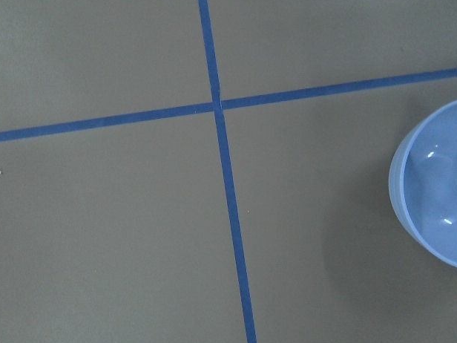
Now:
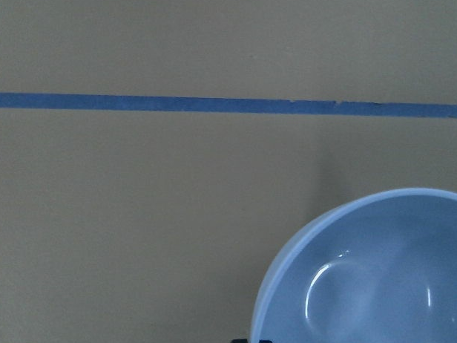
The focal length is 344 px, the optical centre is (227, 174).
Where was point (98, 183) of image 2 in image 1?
[321, 143]
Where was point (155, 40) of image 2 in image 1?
[342, 49]
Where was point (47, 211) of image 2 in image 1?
[293, 165]
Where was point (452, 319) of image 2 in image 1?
out of view
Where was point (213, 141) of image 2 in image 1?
[387, 105]
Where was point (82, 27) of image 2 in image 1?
[298, 48]
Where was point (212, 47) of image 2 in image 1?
[378, 47]
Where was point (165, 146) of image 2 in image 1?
[358, 113]
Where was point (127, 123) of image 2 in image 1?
[333, 103]
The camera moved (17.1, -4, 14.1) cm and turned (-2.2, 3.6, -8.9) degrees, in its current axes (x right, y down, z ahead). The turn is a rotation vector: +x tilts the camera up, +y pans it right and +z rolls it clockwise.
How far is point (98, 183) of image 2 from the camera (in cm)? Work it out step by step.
Match in image 1: (321, 143)
Lens distortion: small
Without the rotation = (321, 143) rotated by (2.2, -3.6, 8.9) degrees = (303, 143)
Disparity in x = 303 − 98 = 205 px
Pixels from centre = 303 − 227 = 76 px
Depth = (focal length × move right − pixels from centre × move ahead) / disparity = (344 × 17.1 − 76 × 14.1) / 205 = (5882.4 − 1071.6) / 205 = 4810.8 / 205 = 23.5 cm
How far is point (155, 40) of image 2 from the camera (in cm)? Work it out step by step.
Match in image 1: (342, 49)
Lens distortion: small
Without the rotation = (342, 49) rotated by (2.2, -3.6, 8.9) degrees = (339, 54)
Disparity in x = 339 − 155 = 184 px
Pixels from centre = 339 − 227 = 112 px
Depth = (focal length × move right − pixels from centre × move ahead) / disparity = (344 × 17.1 − 112 × 14.1) / 184 = (5882.4 − 1579.2) / 184 = 4303.2 / 184 = 23.4 cm
